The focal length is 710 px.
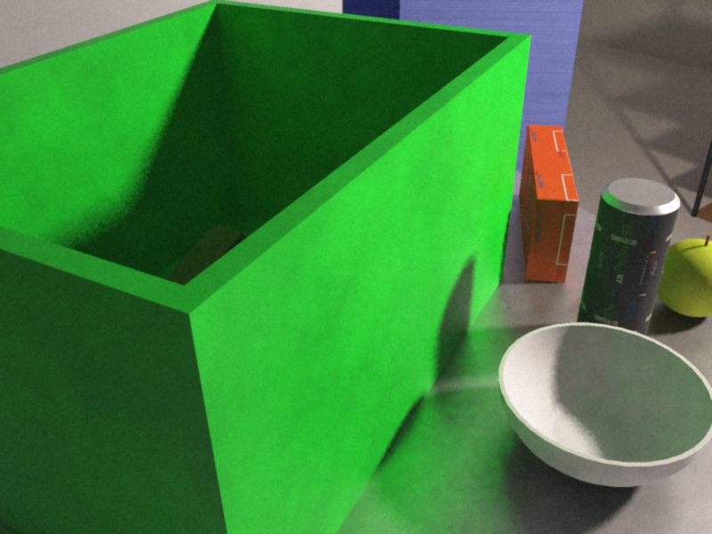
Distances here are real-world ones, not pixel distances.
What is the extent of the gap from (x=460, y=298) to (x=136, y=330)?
32.4 cm

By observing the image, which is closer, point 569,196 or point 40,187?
point 40,187

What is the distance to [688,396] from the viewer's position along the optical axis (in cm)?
47.1

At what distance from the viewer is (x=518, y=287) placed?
0.641m

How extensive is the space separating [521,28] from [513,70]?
1167 millimetres

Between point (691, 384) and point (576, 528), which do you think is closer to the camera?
point (576, 528)

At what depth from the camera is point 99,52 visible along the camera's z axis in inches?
21.28

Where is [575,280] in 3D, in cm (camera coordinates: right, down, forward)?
(20.1, 1.3, 64.9)

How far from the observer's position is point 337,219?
0.324 meters

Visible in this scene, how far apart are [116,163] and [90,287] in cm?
34.8

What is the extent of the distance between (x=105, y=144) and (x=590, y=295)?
399 mm

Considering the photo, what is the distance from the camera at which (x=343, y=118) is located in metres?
0.640

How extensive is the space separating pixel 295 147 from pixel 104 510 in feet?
1.344

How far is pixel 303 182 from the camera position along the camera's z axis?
0.699 m

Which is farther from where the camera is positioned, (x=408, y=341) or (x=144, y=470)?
(x=408, y=341)

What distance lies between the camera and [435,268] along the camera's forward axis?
0.470 m

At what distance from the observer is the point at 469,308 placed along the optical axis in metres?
0.575

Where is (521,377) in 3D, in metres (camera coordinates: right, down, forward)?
(0.116, 0.078, 0.500)

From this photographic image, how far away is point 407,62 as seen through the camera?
0.583 meters

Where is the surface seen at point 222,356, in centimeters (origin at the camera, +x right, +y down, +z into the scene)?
(-5.0, 3.4, 26.7)

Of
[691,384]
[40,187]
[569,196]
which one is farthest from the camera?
[569,196]

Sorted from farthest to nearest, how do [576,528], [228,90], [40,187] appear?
1. [228,90]
2. [40,187]
3. [576,528]

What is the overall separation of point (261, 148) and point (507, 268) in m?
0.267
